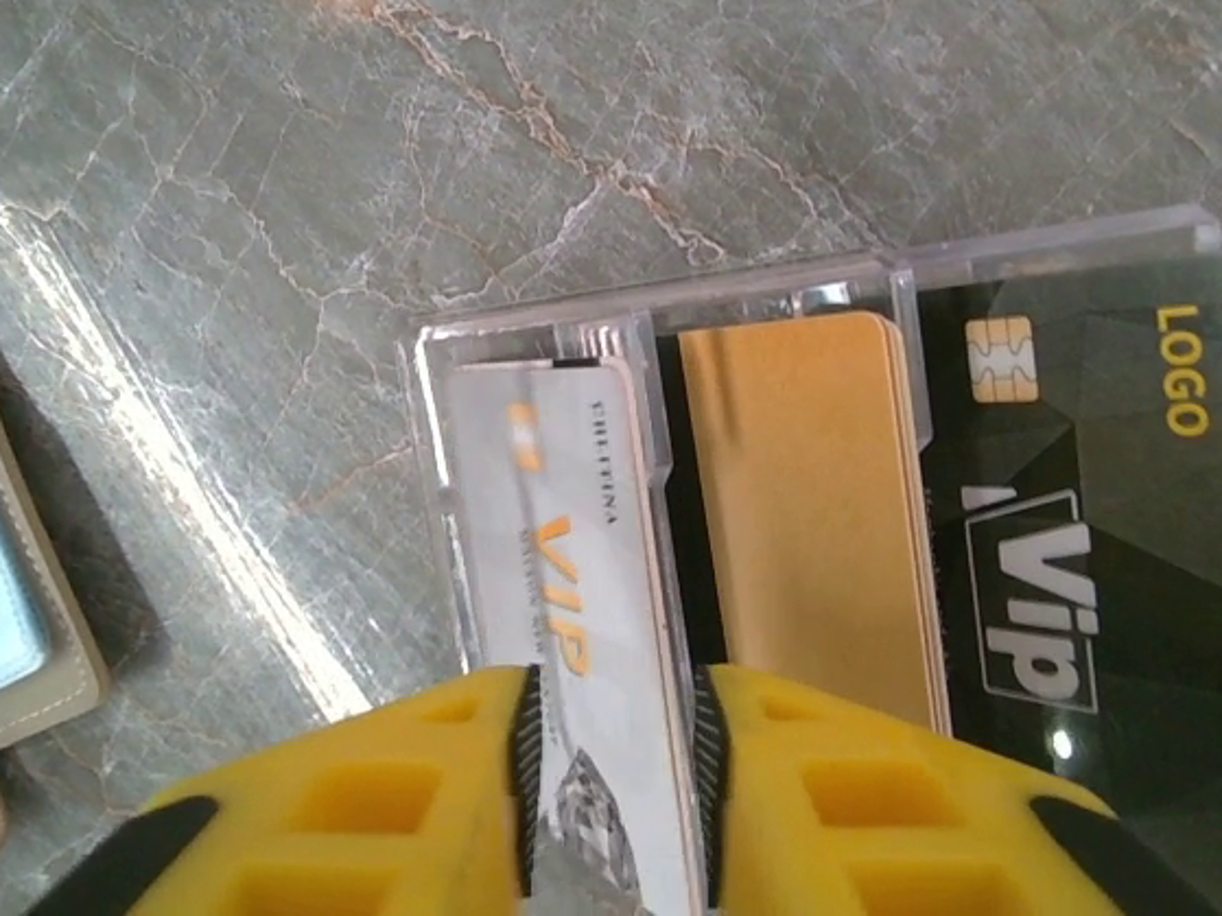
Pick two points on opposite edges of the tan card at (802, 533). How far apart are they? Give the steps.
Physical size ~ 3.1 cm
Opposite edges: (710, 545), (924, 518)
Size in the image = sqrt((924 - 710)**2 + (545 - 518)**2) = 216 px
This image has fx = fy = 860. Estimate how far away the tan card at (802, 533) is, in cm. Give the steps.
Distance from the camera = focal length * physical size / size in the image = 860 * 3.1 / 216 = 12.3 cm
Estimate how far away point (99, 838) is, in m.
0.18
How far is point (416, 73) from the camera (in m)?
0.16
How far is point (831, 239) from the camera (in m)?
0.16
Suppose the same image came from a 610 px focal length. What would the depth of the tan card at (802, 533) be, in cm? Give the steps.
Distance from the camera = focal length * physical size / size in the image = 610 * 3.1 / 216 = 8.8 cm
